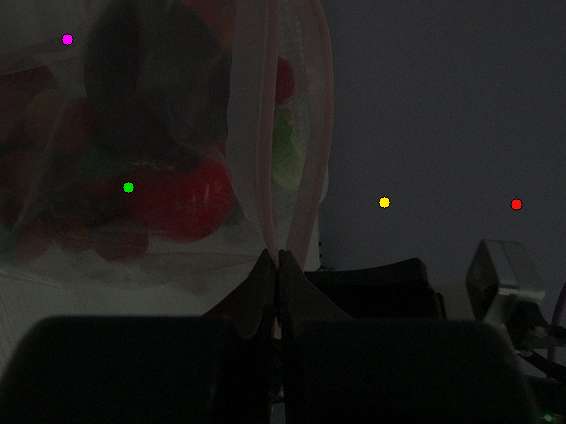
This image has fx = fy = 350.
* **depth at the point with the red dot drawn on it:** 61.8 centimeters.
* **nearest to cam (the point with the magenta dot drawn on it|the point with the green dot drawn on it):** The point with the green dot drawn on it.
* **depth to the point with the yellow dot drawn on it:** 75.6 centimeters.
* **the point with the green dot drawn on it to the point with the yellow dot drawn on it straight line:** 61.8 centimeters.
